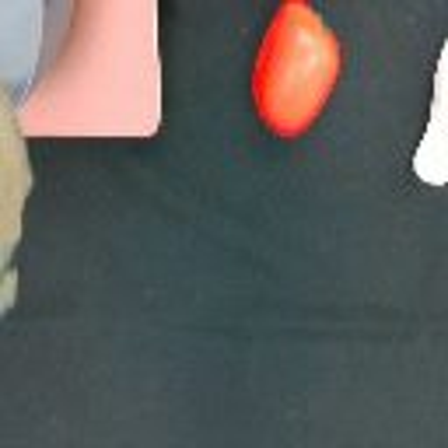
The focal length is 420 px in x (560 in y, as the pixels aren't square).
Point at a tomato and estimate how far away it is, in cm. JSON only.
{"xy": [295, 68], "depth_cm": 28.0}
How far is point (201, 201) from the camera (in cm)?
34.2
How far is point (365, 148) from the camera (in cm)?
33.3
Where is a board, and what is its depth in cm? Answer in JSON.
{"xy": [103, 78], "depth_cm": 27.9}
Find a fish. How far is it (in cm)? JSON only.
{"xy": [435, 145], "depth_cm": 32.3}
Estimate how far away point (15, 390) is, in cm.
39.0
